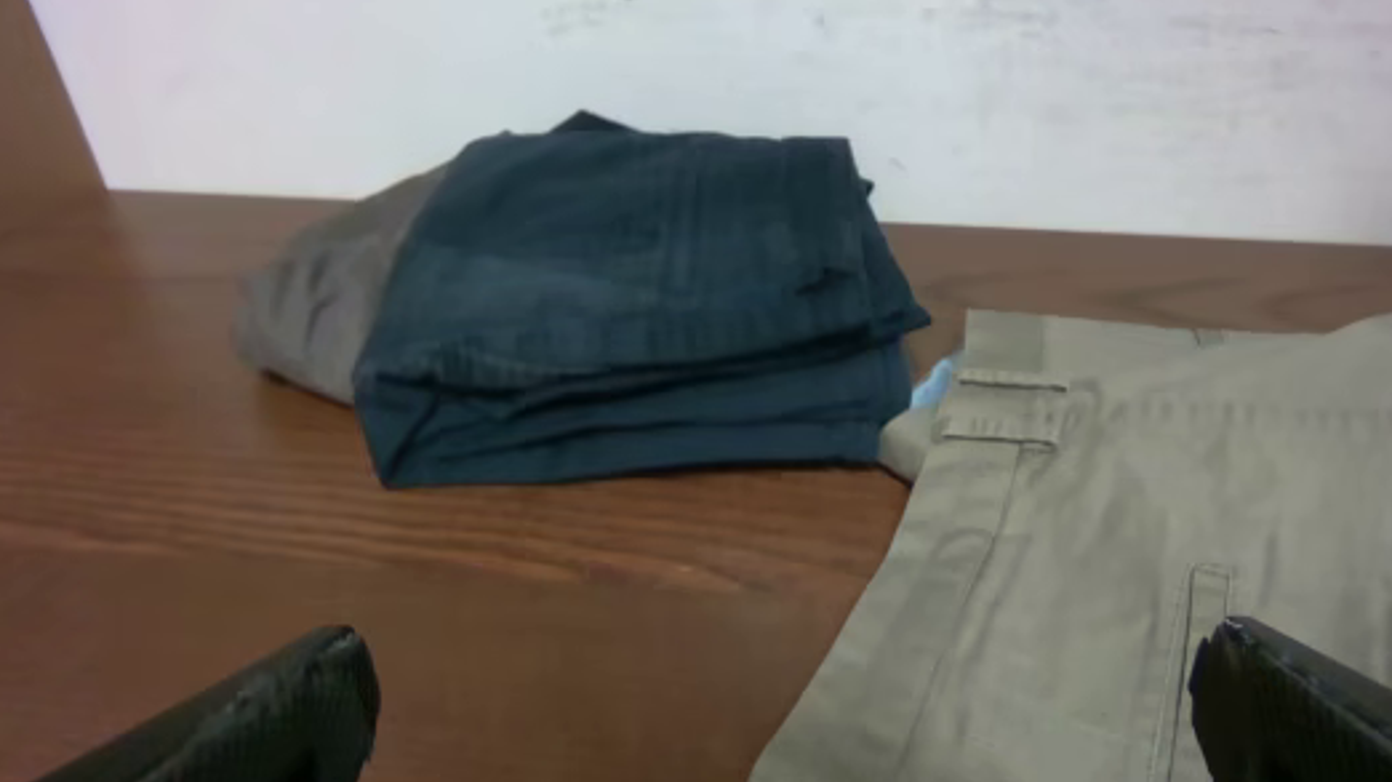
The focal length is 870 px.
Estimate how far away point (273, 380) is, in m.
0.428
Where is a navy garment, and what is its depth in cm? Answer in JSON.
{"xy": [649, 310], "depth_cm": 38.9}
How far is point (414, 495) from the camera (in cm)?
36.0
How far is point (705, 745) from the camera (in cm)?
26.6
